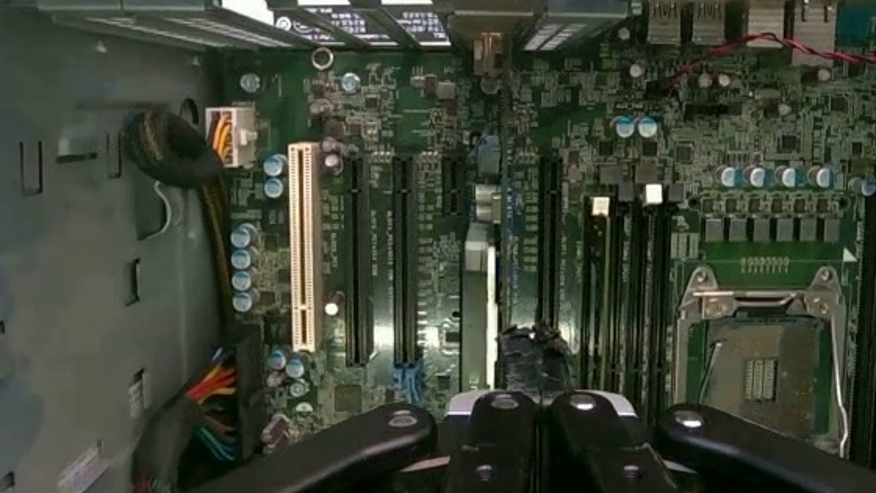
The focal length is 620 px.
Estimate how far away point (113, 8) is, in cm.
14.7
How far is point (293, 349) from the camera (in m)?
0.264
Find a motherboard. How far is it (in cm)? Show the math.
Position in the image: (579, 216)
Edge pixels: (232, 221), (869, 226)
Size in the image = √((869 - 232)² + (226 - 221)²) = 637 px
Real size ≈ 27.6 cm
Distance from the camera = focal length · real size / size in the image = 620 · 27.6 / 637 = 26.9 cm
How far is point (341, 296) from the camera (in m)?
0.262
